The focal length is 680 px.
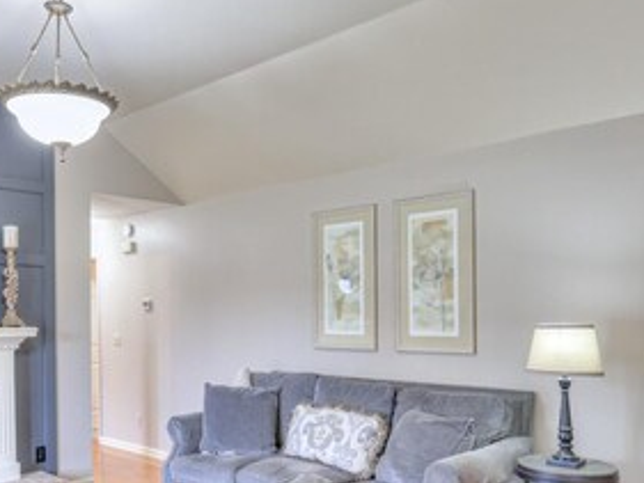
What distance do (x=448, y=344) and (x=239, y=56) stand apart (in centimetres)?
213

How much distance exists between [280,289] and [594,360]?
2.53 metres

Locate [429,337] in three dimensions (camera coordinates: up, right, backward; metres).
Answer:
(-0.62, 0.66, -4.32)

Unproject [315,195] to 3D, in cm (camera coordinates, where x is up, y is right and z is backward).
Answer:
(31, -7, -502)

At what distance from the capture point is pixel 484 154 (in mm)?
4186

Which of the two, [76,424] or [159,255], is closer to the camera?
[76,424]

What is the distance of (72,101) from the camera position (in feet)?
8.88

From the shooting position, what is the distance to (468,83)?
3883 mm

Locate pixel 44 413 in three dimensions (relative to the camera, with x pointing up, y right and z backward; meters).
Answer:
(-1.28, -2.06, -4.76)

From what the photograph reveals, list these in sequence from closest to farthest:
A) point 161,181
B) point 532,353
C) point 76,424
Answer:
point 532,353 → point 76,424 → point 161,181

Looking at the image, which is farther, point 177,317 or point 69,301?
point 177,317

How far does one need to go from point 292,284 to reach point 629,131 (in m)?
2.42

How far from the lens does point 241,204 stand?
550 centimetres

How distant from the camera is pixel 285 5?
3.46m

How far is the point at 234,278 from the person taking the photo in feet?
18.0

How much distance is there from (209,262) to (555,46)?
321 centimetres

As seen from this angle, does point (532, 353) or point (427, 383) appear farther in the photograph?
point (427, 383)

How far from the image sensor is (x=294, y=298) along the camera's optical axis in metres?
5.07

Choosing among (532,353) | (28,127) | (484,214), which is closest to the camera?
(28,127)

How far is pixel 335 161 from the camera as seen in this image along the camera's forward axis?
15.8ft

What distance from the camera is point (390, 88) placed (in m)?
4.10

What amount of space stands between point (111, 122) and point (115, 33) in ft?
5.83

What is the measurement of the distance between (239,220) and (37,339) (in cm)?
182
